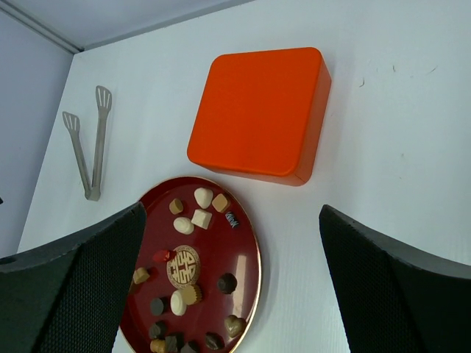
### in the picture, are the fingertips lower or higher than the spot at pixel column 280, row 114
Lower.

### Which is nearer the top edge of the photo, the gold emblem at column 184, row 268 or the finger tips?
The finger tips.

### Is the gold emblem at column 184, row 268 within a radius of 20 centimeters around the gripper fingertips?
No.

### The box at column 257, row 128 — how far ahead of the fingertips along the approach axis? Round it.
~22 centimeters.

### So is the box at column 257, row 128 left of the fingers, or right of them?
Right.

